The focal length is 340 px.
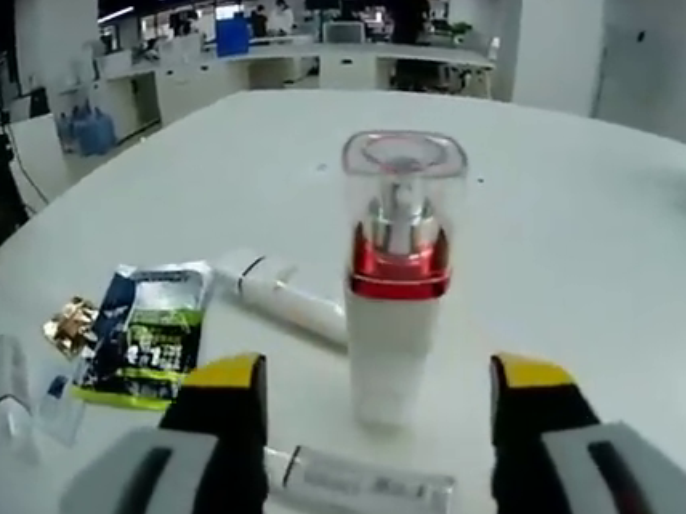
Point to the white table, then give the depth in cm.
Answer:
(624, 261), 27.6 cm

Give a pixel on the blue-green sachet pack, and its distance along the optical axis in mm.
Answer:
[148, 337], 237 mm

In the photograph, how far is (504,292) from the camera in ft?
0.88

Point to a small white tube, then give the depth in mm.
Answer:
(359, 487), 134 mm

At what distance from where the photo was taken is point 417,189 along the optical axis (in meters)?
0.10

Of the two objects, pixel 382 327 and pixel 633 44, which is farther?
pixel 633 44

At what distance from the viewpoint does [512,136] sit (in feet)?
1.91

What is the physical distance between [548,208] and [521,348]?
23.4 cm

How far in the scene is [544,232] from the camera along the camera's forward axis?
32.8 cm

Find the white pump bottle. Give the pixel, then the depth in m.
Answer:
[396, 292], 0.111 m

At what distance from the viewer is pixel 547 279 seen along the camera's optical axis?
27.3cm

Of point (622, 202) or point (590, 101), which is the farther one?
point (590, 101)

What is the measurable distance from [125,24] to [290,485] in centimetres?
617.9

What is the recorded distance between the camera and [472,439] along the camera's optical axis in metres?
0.17

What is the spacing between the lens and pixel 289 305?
24.5 cm

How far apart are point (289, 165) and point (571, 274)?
1.318ft

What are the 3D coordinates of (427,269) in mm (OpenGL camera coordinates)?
(28, -5, -109)

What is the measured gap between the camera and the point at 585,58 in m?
1.72

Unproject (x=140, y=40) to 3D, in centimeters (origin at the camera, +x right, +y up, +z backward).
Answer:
(-346.9, 330.0, -389.2)

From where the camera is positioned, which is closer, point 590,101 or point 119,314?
point 119,314

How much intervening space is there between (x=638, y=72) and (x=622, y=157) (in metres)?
2.45
